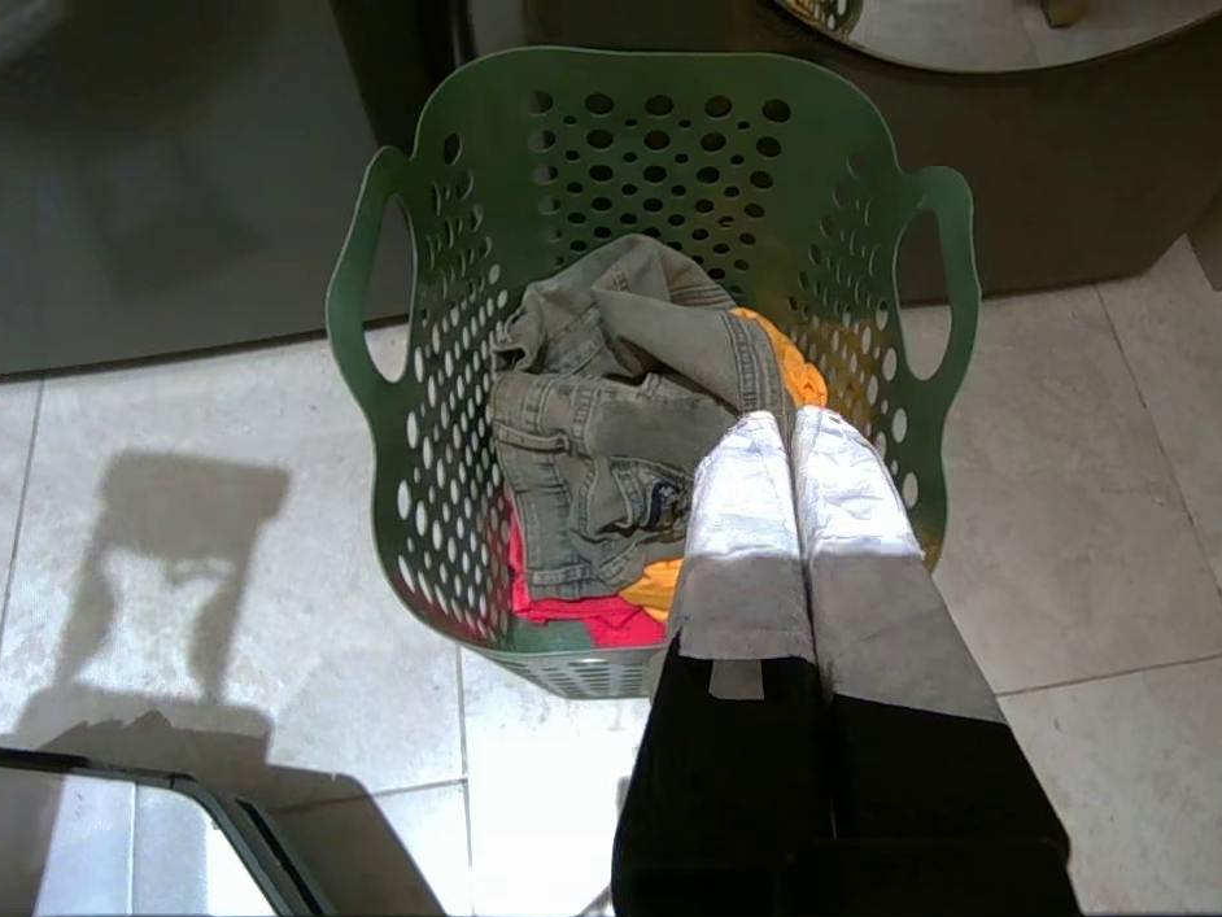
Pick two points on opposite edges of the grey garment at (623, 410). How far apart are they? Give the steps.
True size ≈ 21.2 cm
Edges: (505, 476), (765, 332)
Size in pixels = sqrt((765 - 505)^2 + (476 - 332)^2) = 297 px
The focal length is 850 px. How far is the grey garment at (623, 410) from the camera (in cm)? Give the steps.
Distance from the camera = focal length * true size / size in pixels = 850 * 21.2 / 297 = 60.7 cm
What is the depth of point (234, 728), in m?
0.62
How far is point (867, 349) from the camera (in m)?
0.54
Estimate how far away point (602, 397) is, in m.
0.57
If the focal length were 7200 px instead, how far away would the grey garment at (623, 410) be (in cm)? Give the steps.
Distance from the camera = focal length * true size / size in pixels = 7200 * 21.2 / 297 = 513.9 cm
